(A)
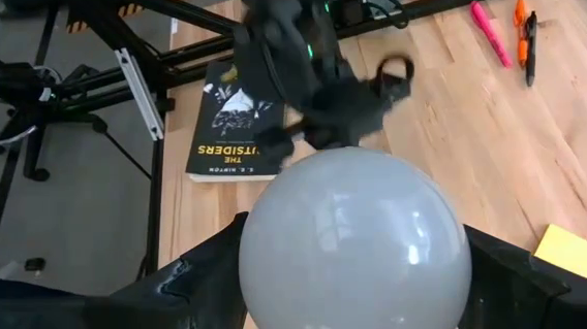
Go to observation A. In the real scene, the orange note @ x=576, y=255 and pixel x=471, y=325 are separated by 0.388 m, point to point.
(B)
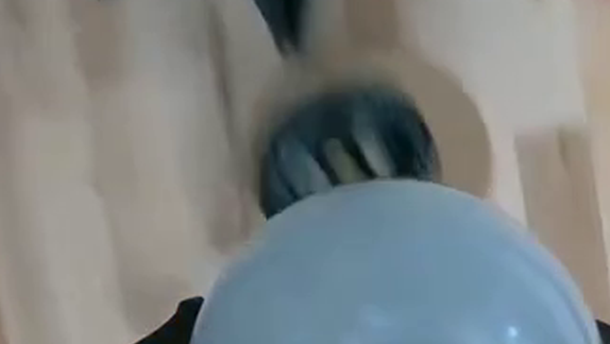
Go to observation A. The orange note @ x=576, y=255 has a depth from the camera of 0.348 m.
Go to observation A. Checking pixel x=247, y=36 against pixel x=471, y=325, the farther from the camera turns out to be pixel x=247, y=36.
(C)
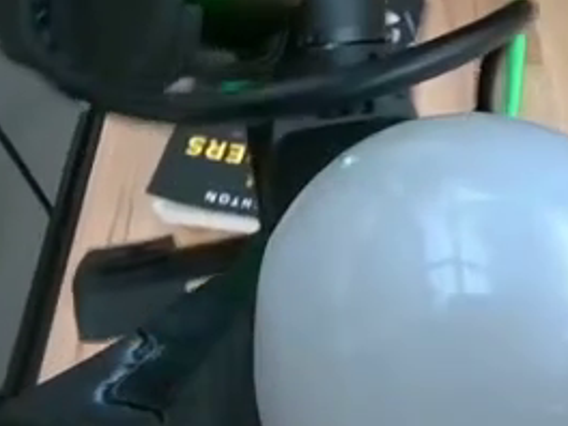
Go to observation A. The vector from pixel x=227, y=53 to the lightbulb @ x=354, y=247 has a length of 0.604 m.
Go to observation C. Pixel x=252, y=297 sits 0.086 m from the camera.
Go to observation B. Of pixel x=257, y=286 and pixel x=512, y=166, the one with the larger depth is pixel x=512, y=166.
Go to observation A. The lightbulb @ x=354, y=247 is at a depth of 0.075 m.
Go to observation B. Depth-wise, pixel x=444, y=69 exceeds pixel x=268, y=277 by 0.295 m.
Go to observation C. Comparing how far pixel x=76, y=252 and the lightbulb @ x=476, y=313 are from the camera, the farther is pixel x=76, y=252.
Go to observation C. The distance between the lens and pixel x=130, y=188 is 0.483 m.
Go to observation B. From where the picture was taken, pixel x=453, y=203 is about 0.083 m away.
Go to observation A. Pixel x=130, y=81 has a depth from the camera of 0.568 m.
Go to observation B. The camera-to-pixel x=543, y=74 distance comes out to 0.366 m.
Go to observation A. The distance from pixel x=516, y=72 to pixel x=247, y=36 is 0.420 m.
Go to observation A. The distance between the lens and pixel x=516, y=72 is 0.467 m.
